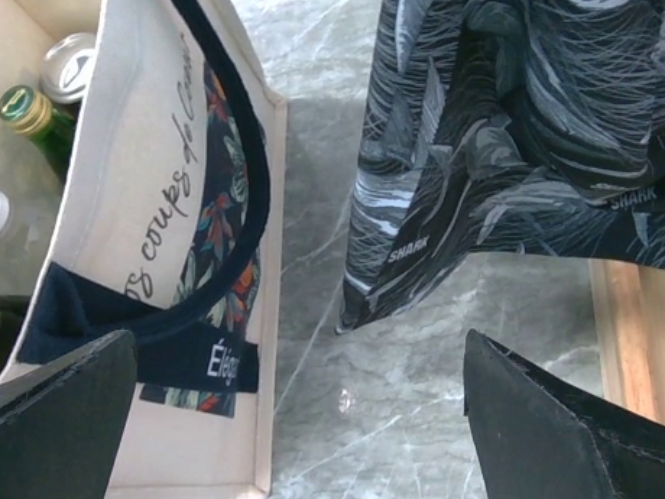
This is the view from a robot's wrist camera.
Looking at the picture, would you say the dark bottle at x=23, y=107 is left or right of the bag at x=165, y=249? Answer: Left
From the can at x=68, y=61, is the gripper toward the left or right edge of the image? Answer: Right
To be placed on the dark bottle at x=23, y=107, does the bag at x=165, y=249 have to go down or up in the frame? Answer: Up
To be placed on the bag at x=165, y=249, does the can at x=68, y=61 have to go down or up in the frame? Answer: Down
